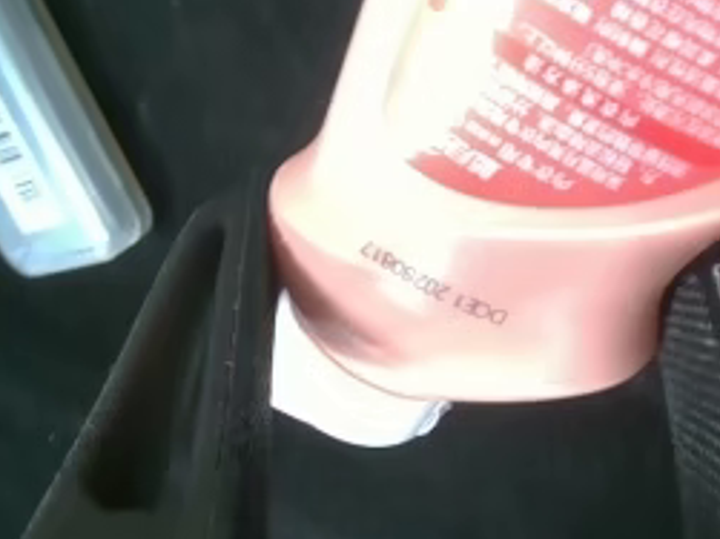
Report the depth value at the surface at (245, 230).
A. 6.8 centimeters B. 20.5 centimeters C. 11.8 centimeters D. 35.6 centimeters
C

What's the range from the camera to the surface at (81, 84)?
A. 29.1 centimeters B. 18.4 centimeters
B

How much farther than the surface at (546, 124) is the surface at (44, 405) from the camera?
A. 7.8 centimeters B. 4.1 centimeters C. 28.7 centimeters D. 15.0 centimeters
D

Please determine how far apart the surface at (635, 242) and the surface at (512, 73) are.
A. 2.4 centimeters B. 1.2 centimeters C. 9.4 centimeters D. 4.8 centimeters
A

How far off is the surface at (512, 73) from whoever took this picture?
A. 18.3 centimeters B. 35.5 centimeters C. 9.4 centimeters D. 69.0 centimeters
C

